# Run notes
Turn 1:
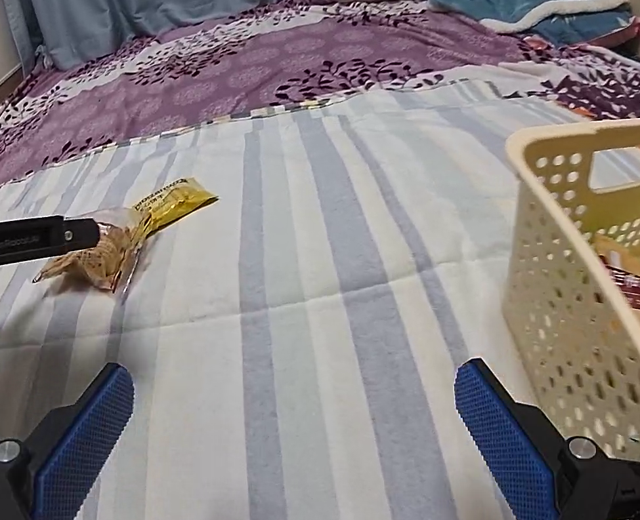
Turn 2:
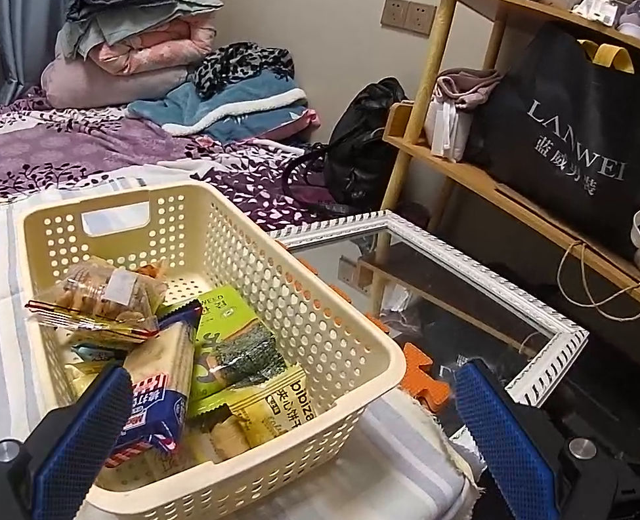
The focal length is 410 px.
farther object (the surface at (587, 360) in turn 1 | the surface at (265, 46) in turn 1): The surface at (265, 46) in turn 1
